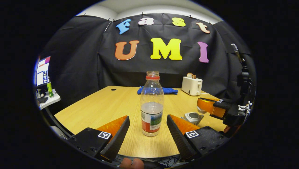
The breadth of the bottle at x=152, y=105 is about 5 centimetres.
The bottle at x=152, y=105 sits 16 centimetres from the camera.
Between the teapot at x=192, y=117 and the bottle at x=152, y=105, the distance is 16 centimetres.
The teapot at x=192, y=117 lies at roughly 20 centimetres from the camera.
